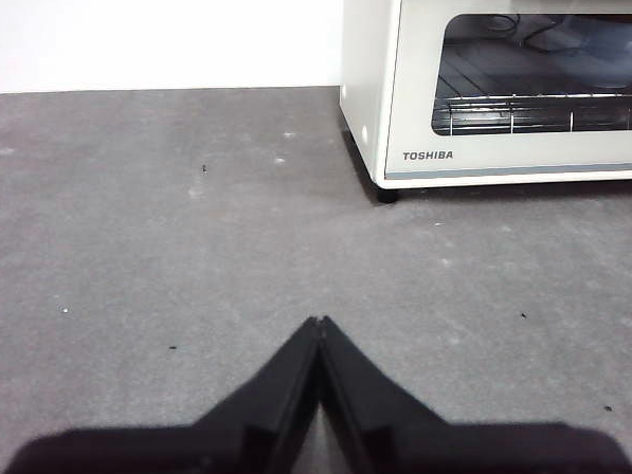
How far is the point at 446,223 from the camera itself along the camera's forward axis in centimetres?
39.9

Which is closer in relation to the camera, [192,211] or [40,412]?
[40,412]

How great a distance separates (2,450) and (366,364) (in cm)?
21.4

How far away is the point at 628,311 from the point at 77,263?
0.375m

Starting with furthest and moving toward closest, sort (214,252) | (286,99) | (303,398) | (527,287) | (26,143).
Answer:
1. (286,99)
2. (26,143)
3. (214,252)
4. (527,287)
5. (303,398)

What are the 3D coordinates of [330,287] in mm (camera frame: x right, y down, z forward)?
(10, 35, 329)

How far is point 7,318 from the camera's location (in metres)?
0.298

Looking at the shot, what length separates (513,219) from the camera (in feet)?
1.336

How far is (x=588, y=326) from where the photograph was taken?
0.300 metres

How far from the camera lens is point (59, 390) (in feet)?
0.836

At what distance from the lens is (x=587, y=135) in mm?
395

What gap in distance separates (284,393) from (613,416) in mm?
231

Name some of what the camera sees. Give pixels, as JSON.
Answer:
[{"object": "oven", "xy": [502, 87]}, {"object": "bowl", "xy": [607, 43]}]

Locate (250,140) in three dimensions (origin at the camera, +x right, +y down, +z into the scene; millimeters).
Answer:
(-74, -109, 539)

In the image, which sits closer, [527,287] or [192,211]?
[527,287]

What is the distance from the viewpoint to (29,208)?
40.7 cm

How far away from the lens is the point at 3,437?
0.231m

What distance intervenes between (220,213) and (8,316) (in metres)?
0.169
